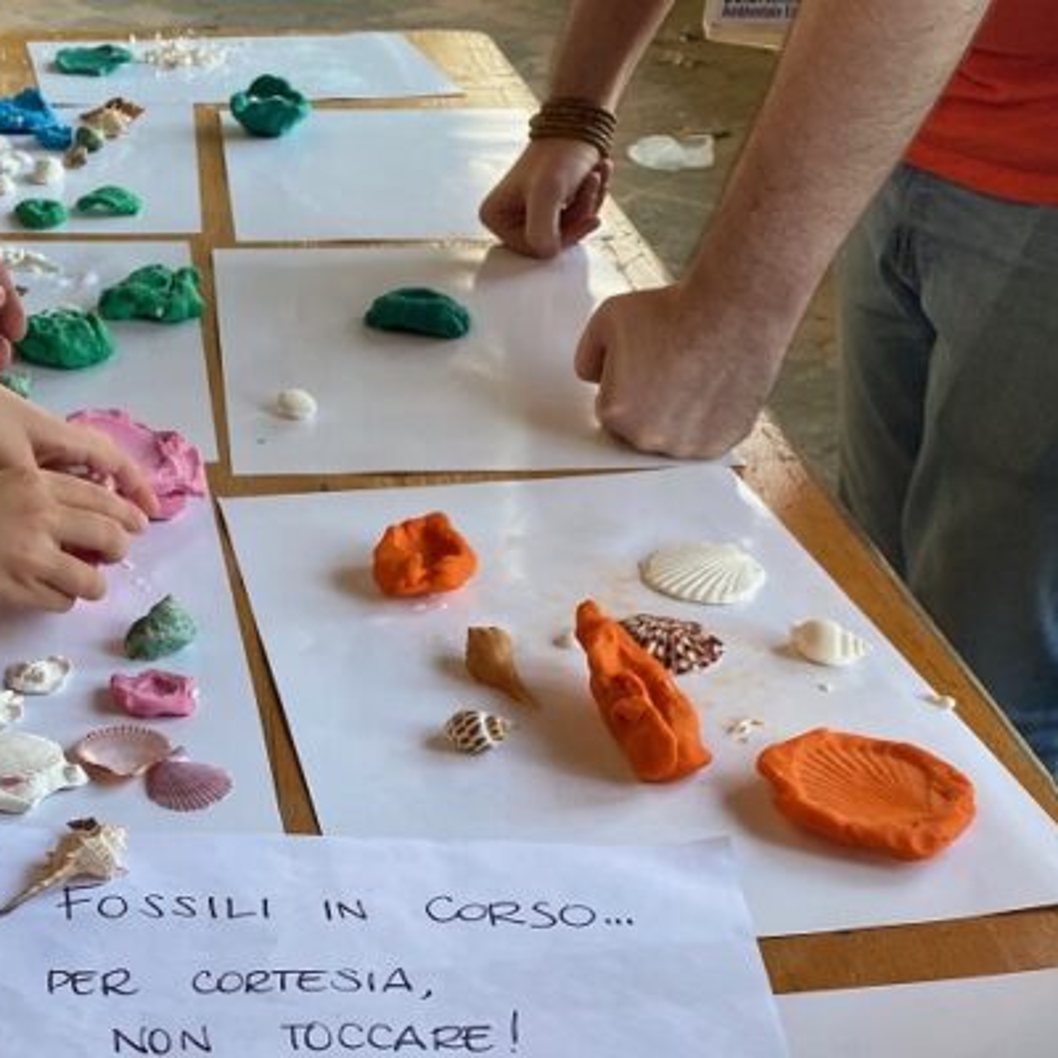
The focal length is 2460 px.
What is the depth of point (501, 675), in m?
1.159
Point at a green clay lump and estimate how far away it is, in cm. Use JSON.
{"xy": [154, 294], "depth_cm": 148.7}
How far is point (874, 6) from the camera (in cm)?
125.7
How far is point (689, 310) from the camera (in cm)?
134.5
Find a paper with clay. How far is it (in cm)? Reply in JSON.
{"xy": [413, 374], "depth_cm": 144.0}
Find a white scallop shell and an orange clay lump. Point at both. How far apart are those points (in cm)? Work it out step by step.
White scallop shell: at (704, 572), depth ≈ 123.0 cm
Orange clay lump: at (868, 792), depth ≈ 109.9 cm
Difference in the image plane ≈ 10.8 cm
Depth difference = 123.0 − 109.9 = 13.1 cm
Distance = √(difference in the image plane² + depth difference²) = √(10.8² + 13.1²) = 17.0 cm
